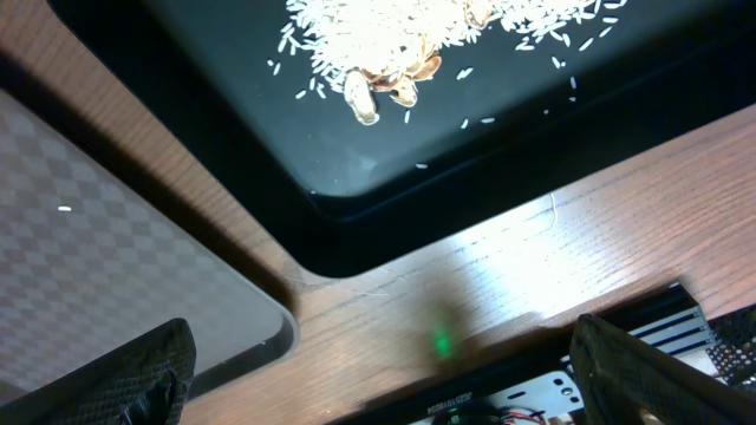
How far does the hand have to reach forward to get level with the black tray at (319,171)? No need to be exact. 14 cm.
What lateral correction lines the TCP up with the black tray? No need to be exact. Left: 3 cm.
